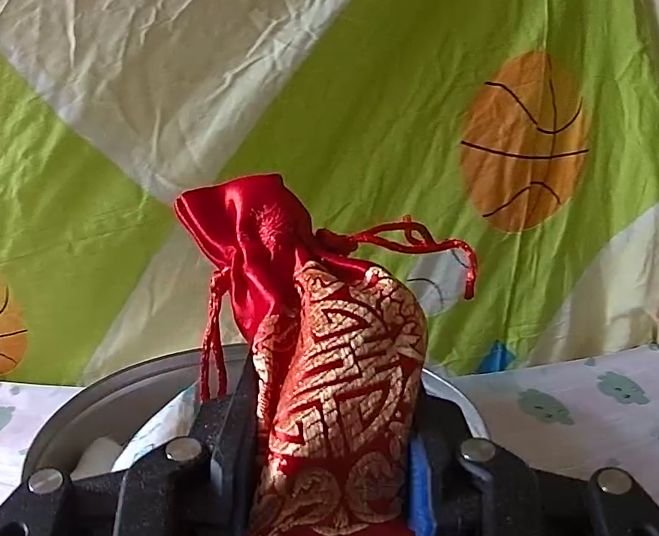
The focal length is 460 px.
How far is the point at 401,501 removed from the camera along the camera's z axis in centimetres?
8.3

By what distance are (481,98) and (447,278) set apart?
0.16m

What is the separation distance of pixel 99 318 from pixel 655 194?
54.7 centimetres

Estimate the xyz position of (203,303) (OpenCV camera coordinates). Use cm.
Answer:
(-11.2, 3.2, 40.2)

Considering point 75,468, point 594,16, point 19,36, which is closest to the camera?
point 75,468

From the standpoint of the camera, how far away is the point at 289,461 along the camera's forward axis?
0.08 meters

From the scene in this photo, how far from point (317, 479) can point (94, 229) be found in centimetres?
34.2

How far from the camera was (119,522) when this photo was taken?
5.7cm

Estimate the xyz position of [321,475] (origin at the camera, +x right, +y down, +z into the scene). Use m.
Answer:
(-0.001, 0.038, 0.080)

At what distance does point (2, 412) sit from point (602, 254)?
24.32 inches

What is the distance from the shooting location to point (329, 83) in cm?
34.8

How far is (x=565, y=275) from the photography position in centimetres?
41.5

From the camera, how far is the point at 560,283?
417 millimetres

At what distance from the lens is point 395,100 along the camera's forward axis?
0.37 meters

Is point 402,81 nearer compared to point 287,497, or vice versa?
point 287,497

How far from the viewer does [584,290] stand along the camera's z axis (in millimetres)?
423

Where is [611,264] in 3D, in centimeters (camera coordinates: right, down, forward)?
(29.1, 0.0, 41.3)

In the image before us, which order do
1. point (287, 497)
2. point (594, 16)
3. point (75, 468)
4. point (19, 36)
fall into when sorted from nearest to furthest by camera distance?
point (287, 497) < point (75, 468) < point (19, 36) < point (594, 16)

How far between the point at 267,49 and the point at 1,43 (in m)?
0.24

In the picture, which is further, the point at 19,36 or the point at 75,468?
the point at 19,36

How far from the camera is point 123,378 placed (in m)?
0.32

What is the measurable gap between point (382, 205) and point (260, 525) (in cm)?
33.9

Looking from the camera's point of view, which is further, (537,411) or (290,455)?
(537,411)
